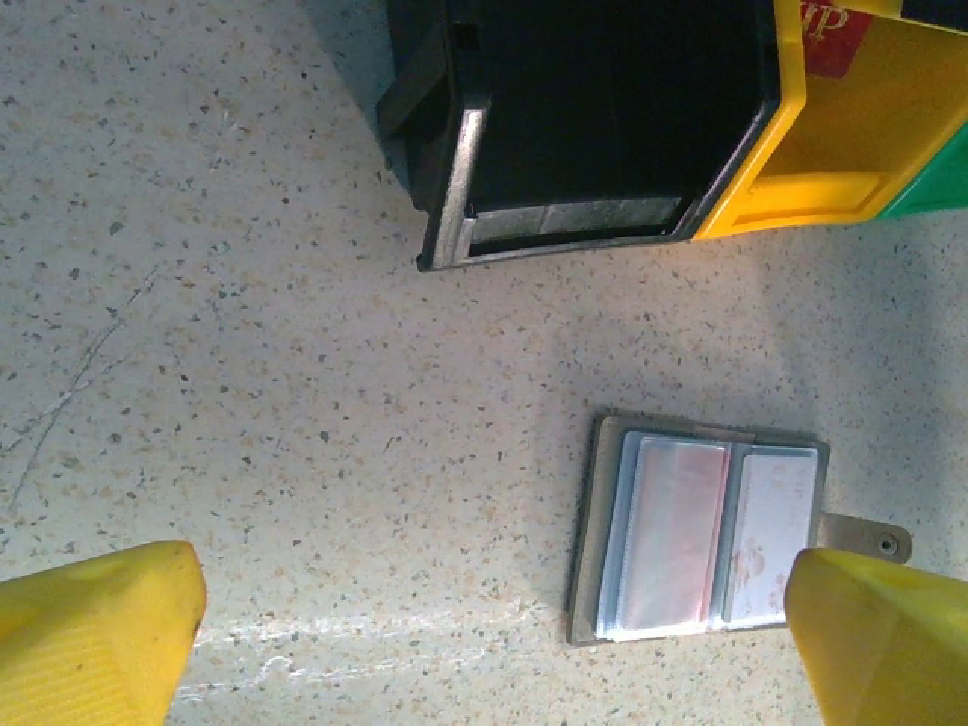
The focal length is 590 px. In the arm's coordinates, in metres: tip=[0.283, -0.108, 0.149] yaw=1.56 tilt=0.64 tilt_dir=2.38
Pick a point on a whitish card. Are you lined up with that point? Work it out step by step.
Whitish card: pixel (769, 530)
Where the gripper would land if it went straight down: (325, 446)
Error right in the image ≈ 0.222 m
Error up in the image ≈ -0.058 m
Image right, in the arm's axes = (cos(yaw), sin(yaw)) = (cos(1.56), sin(1.56)) = (0.011, 1.000)
Image up, in the arm's axes = (-sin(yaw), cos(yaw)) = (-1.000, 0.011)
Move = error right * image right + error up * image up = 0.222 * (0.011, 1.000) + (-0.058) * (-1.000, 0.011) = (0.060, 0.221) m
Goal = tip + move = (0.283, -0.108) + (0.060, 0.221) = (0.343, 0.113) m
Length of the move = sqrt(0.060^2 + 0.221^2) = 0.229 m
Lined up (within 0.02 m)? 0.229 >= 0.02, so no
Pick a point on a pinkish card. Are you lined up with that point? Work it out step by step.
Pinkish card: pixel (666, 537)
Where the gripper would land if it went straight down: (325, 446)
Error right in the image ≈ 0.153 m
Error up in the image ≈ -0.051 m
Image right, in the arm's axes = (cos(yaw), sin(yaw)) = (cos(1.56), sin(1.56)) = (0.011, 1.000)
Image up, in the arm's axes = (-sin(yaw), cos(yaw)) = (-1.000, 0.011)
Move = error right * image right + error up * image up = 0.153 * (0.011, 1.000) + (-0.051) * (-1.000, 0.011) = (0.053, 0.152) m
Goal = tip + move = (0.283, -0.108) + (0.053, 0.152) = (0.336, 0.044) m
Length of the move = sqrt(0.053^2 + 0.152^2) = 0.161 m
Lined up (within 0.02 m)? 0.161 >= 0.02, so no
